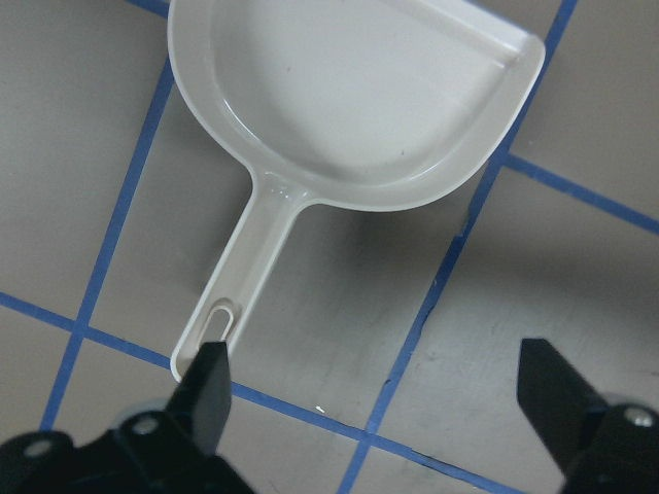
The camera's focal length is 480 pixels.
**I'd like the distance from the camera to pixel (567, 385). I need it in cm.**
11.9 cm

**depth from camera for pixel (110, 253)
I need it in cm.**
34.3 cm

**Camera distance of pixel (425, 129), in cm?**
33.4 cm

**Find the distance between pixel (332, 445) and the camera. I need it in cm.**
37.1 cm

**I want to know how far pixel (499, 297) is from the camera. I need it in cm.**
35.7 cm

